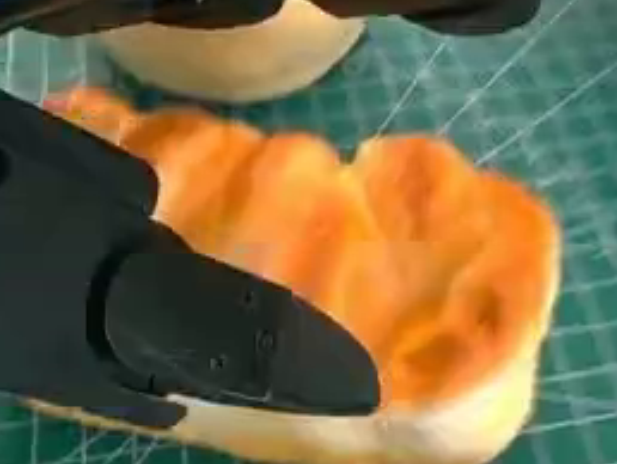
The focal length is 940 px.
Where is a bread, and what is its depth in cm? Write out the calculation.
Location: (271, 58)
Edges: (132, 75), (363, 31)
Span in pixels = √((363 − 132)² + (75 − 31)²) = 235 px
Actual span ≈ 6.0 cm
Depth = focal length × actual span / span in pixels = 940 × 6.0 / 235 = 24.0 cm
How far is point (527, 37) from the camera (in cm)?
24.8
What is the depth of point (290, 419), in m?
0.16
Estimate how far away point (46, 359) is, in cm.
8.7
